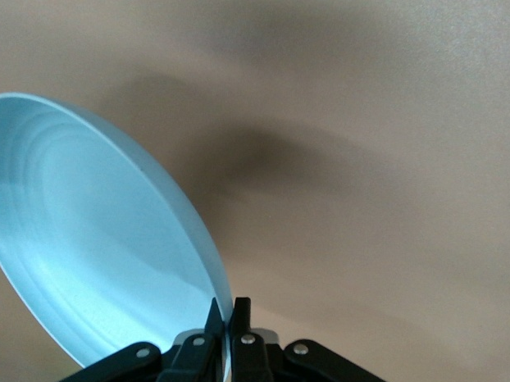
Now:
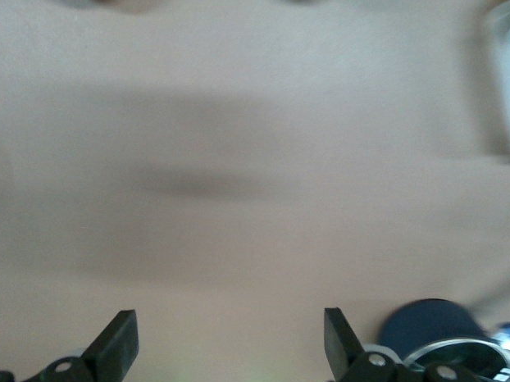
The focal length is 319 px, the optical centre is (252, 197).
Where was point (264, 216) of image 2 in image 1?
[235, 260]
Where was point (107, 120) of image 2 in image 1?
[41, 76]
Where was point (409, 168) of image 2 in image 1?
[475, 270]
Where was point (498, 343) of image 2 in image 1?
out of view
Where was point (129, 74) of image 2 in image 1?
[66, 11]
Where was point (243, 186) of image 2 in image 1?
[212, 216]
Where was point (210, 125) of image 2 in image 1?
[176, 120]
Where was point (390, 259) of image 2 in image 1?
[398, 365]
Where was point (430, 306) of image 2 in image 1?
out of view
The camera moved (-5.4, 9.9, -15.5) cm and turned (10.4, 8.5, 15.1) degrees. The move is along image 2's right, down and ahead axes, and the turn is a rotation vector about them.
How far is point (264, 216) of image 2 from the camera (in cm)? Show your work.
Same point in image 1: (235, 260)
Lens distortion: small
Without the rotation = (235, 260) rotated by (-10.4, -8.5, -15.1) degrees = (211, 333)
Disparity in y = 333 - 216 = 117 px
Pixels from centre = 333 - 197 = 136 px
Depth = (focal length * move down - pixels from centre * move ahead) / disparity = (319 * 9.9 - 136 * (-15.5)) / 117 = (3158.1 - (-2108)) / 117 = 5266.1 / 117 = 45.0 cm
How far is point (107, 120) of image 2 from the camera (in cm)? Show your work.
Same point in image 1: (41, 76)
Lens distortion: small
Without the rotation = (41, 76) rotated by (-10.4, -8.5, -15.1) degrees = (-44, 197)
Disparity in x = -44 - 107 = -151 px
Pixels from centre = -44 - 252 = -296 px
Depth = (focal length * move right - pixels from centre * move ahead) / disparity = (319 * (-5.4) - (-296) * (-15.5)) / (-151) = (-1722.6 - 4588) / (-151) = -6310.6 / (-151) = 41.8 cm
